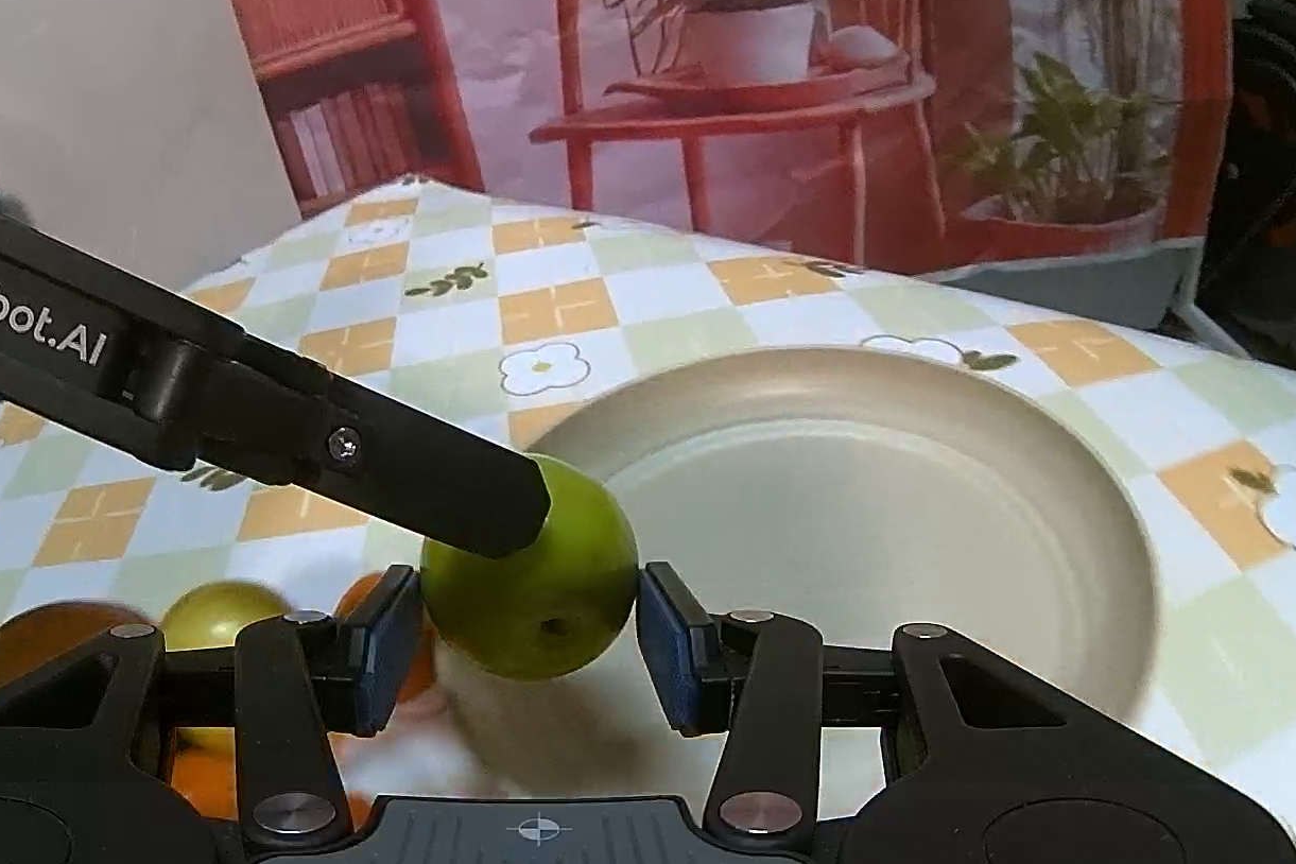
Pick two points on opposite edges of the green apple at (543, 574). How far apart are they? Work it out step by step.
Real size ≈ 4.0 cm
Opposite edges: (453, 645), (622, 513)
Apparent size = √((622 − 453)² + (645 − 513)²) = 214 px
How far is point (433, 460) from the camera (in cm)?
12.0
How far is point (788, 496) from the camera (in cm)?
23.9
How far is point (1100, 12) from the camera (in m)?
0.68
